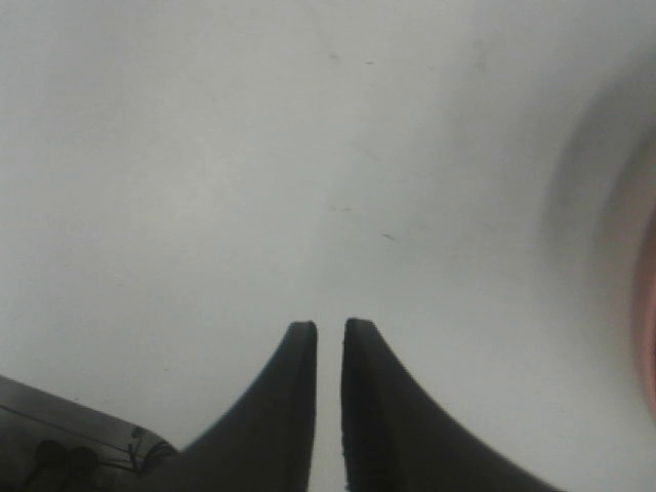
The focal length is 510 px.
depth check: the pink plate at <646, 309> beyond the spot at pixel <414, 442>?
Yes.

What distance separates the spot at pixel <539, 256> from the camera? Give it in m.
0.23 m.

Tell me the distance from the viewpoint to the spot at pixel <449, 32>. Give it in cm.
21 cm.

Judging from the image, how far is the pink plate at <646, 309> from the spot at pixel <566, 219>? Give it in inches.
2 in.

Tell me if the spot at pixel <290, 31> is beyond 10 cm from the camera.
Yes.

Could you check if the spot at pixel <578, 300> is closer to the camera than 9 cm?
No.

